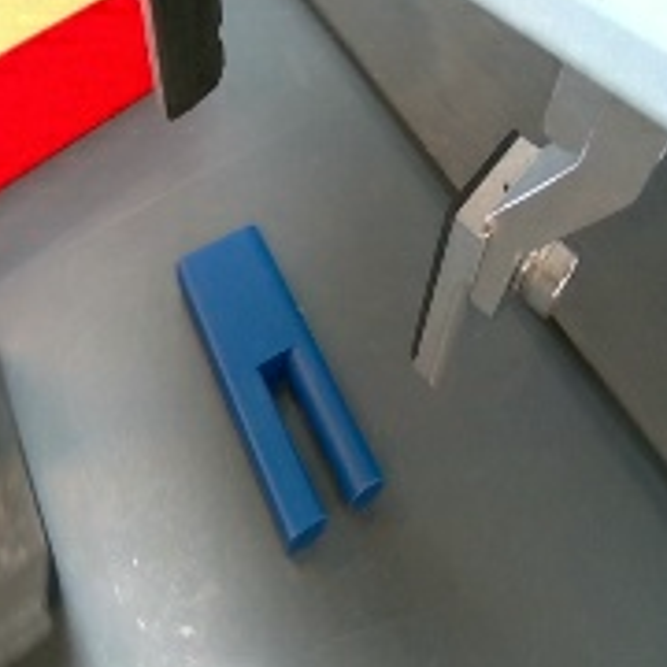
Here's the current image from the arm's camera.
[request] hey which is further back, the surface at 287,661 or the surface at 453,164
[reply] surface at 453,164
[request] Tell me the distance from the camera to the surface at 350,187. (Unit: centimeters) Digits only.
[reply] 28.2
[request] Which one's nearer, the surface at 113,16 or the surface at 394,490?
[reply] surface at 394,490
[request] Guess how far the surface at 46,64 is from the lens. (Unit: centimeters) Digits only.
[reply] 24.7
[request] What's the camera depth reading for the surface at 20,198 in centimeters? Digits only.
[reply] 26.0
[request] What's the distance between the surface at 287,661 and the surface at 20,198 in centimeters? Digits only.
[reply] 19.8
[request] How far do you reckon the surface at 350,187 is from the surface at 394,490 in centimeters? Digits only.
[reply] 11.7
